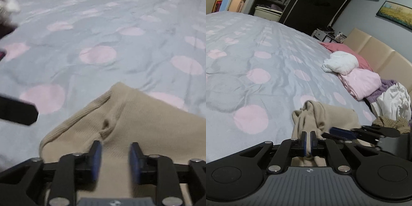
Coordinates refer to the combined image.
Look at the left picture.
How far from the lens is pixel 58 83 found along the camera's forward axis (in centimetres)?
31.2

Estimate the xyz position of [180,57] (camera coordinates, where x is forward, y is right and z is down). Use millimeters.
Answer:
(394, 171, -101)

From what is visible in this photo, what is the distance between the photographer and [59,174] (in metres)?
0.08

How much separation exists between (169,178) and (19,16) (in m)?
0.63

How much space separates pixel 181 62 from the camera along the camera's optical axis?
1.246 ft

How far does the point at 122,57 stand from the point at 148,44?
9.7 centimetres

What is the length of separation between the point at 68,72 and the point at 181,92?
0.20m

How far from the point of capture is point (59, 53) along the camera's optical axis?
0.38m

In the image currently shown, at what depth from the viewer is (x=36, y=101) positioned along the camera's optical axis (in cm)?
28.1

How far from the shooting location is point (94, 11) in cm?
58.5

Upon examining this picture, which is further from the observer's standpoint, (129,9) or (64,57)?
(129,9)

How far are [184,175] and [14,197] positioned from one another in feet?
0.25

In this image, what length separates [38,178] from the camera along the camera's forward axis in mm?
79

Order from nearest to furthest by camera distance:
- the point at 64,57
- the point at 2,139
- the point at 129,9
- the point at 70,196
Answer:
the point at 70,196 → the point at 2,139 → the point at 64,57 → the point at 129,9

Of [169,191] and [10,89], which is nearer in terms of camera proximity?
[169,191]

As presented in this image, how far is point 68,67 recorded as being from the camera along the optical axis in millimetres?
348

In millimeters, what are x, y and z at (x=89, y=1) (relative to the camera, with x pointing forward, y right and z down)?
(681, -59, -399)
